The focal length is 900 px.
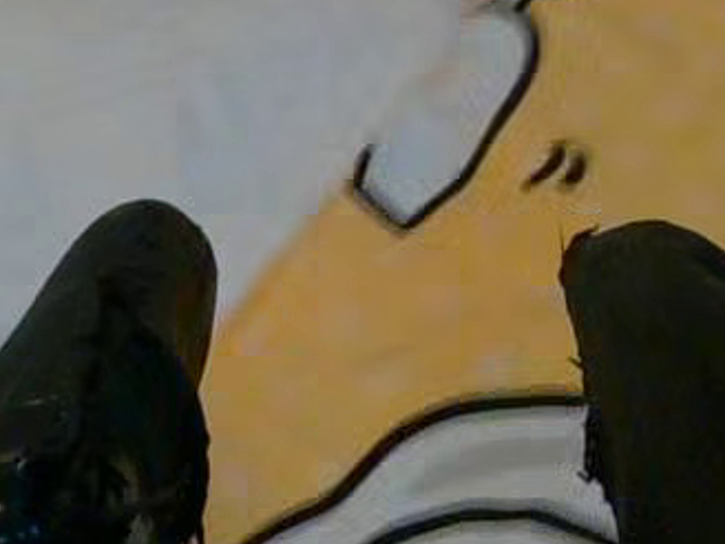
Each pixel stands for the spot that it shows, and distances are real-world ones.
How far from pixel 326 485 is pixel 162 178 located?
0.191m

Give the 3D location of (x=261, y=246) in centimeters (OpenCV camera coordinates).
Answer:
(-3.9, -1.0, 34.7)

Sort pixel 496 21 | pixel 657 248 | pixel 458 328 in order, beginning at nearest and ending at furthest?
pixel 657 248, pixel 458 328, pixel 496 21

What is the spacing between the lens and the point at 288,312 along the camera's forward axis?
0.928ft

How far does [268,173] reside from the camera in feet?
1.251

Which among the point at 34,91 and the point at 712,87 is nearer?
the point at 712,87

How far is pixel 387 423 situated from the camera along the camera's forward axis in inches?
9.70

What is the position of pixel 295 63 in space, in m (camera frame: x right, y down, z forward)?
(-0.034, -0.104, 0.442)

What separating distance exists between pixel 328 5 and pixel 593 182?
25.3 cm

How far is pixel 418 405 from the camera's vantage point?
0.246 m

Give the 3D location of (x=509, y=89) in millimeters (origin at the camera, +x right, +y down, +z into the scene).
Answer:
(50, -62, 304)

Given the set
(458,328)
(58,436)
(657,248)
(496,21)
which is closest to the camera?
(58,436)

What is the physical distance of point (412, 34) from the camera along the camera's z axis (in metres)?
0.444

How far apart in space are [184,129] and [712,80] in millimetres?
231

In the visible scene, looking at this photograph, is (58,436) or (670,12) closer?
(58,436)

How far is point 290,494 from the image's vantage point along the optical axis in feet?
0.810

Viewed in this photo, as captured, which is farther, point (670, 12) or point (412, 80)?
point (412, 80)

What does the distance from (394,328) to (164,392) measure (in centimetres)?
18.6

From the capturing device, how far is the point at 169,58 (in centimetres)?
46.1

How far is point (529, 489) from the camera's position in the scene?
223 millimetres

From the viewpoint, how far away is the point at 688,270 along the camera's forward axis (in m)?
0.088

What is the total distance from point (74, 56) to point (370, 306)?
28.5 cm

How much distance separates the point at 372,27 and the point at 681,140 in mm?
219
